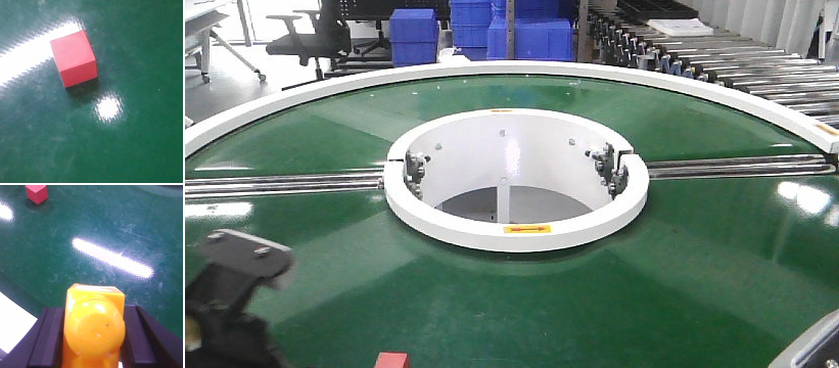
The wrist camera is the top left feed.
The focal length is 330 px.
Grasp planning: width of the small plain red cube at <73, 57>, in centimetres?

3.4cm

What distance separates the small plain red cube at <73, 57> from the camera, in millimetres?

298mm

